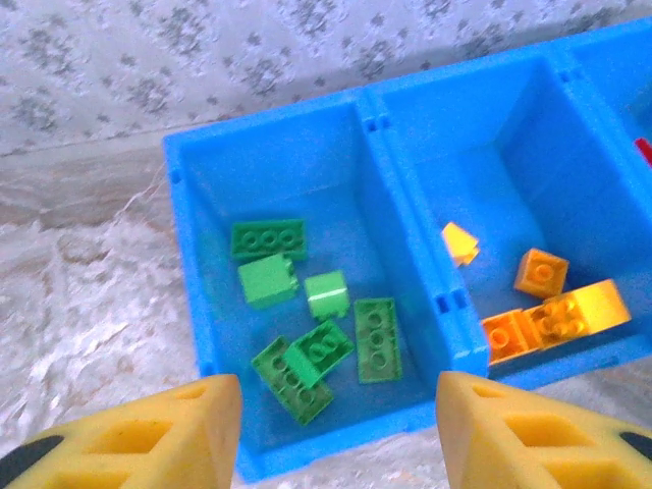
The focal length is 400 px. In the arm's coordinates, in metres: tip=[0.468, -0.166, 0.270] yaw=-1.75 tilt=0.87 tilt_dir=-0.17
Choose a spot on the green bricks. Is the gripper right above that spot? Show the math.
Green bricks: at (269, 279)
Where the gripper would land: (341, 417)
Gap right in the picture ≈ -0.057 m
Gap up in the picture ≈ 0.103 m
Picture right, in the arm's axes = (cos(yaw), sin(yaw)) = (cos(-1.75), sin(-1.75)) = (-0.178, -0.984)
Picture up, in the arm's axes = (-sin(yaw), cos(yaw)) = (0.984, -0.178)
Move = gap right × picture right + gap up × picture up = -0.057 × (-0.178, -0.984) + 0.103 × (0.984, -0.178) = (0.111, 0.038) m
New position = tip + move = (0.468, -0.166) + (0.111, 0.038) = (0.579, -0.128) m
Length of the move = √(0.111² + 0.038²) = 0.117 m
Lined up (within 0.02 m)? 0.117 ≥ 0.02, so no
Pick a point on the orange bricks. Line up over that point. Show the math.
Orange bricks: at (541, 272)
Where the gripper would land: (341, 417)
Gap right in the picture ≈ 0.171 m
Gap up in the picture ≈ 0.112 m
Picture right, in the arm's axes = (cos(yaw), sin(yaw)) = (cos(-1.75), sin(-1.75)) = (-0.178, -0.984)
Picture up, in the arm's axes = (-sin(yaw), cos(yaw)) = (0.984, -0.178)
Move = gap right × picture right + gap up × picture up = 0.171 × (-0.178, -0.984) + 0.112 × (0.984, -0.178) = (0.080, -0.188) m
New position = tip + move = (0.468, -0.166) + (0.080, -0.188) = (0.548, -0.354) m
Length of the move = √(0.080² + (-0.188)²) = 0.204 m
Lined up to begin with (within 0.02 m)? 0.204 ≥ 0.02, so no
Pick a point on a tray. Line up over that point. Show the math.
Tray: at (276, 153)
Where the gripper would land: (341, 417)
Gap right in the picture ≈ -0.050 m
Gap up in the picture ≈ 0.196 m
Picture right, in the arm's axes = (cos(yaw), sin(yaw)) = (cos(-1.75), sin(-1.75)) = (-0.178, -0.984)
Picture up, in the arm's axes = (-sin(yaw), cos(yaw)) = (0.984, -0.178)
Move = gap right × picture right + gap up × picture up = -0.050 × (-0.178, -0.984) + 0.196 × (0.984, -0.178) = (0.202, 0.014) m
New position = tip + move = (0.468, -0.166) + (0.202, 0.014) = (0.670, -0.152) m
Length of the move = √(0.202² + 0.014²) = 0.202 m
Lined up to begin with (within 0.02 m)? 0.202 ≥ 0.02, so no
